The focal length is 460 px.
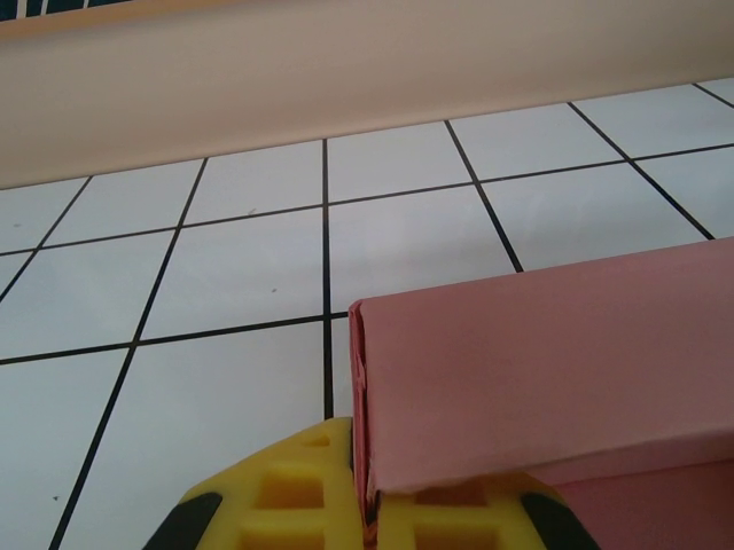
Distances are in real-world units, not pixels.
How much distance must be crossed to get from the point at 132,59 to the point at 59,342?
0.793 ft

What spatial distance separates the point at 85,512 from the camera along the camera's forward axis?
16.8 cm

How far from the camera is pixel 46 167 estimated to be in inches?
15.62

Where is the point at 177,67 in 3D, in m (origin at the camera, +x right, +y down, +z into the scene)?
(-0.152, -0.171, 0.364)

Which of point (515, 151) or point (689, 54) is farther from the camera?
point (689, 54)

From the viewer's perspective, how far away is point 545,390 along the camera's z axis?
0.071m

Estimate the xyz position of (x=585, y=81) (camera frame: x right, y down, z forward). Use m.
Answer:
(0.188, -0.167, 0.384)

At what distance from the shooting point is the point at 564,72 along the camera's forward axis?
381 millimetres

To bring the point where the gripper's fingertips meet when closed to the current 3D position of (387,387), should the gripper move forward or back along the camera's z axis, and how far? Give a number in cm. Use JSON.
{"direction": "back", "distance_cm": 2.0}

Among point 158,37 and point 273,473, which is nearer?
point 273,473

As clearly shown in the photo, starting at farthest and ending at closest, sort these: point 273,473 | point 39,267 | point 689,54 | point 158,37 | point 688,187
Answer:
point 689,54, point 158,37, point 39,267, point 688,187, point 273,473

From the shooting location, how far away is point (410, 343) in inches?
3.16

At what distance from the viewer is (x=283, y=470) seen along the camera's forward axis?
7.1 cm

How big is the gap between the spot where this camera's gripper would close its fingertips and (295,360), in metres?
0.119

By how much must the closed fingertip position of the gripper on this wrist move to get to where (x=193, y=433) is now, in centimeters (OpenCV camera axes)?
(-7.2, 3.1, 9.3)

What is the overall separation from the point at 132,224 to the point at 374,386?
296 mm

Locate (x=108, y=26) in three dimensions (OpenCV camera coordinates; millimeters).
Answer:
(-196, -192, 343)

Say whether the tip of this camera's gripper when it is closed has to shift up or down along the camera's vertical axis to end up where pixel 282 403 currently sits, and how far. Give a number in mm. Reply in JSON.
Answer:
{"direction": "down", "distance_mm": 19}

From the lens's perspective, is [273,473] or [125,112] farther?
[125,112]

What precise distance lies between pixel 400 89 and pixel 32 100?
307mm

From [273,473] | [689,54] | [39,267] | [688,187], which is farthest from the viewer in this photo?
[689,54]

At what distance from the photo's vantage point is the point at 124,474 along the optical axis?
6.99 inches

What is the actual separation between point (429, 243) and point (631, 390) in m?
0.191

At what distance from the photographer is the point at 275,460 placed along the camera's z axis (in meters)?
0.074

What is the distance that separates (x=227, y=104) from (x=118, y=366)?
253 millimetres

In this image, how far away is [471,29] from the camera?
0.359 m

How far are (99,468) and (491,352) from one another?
177mm
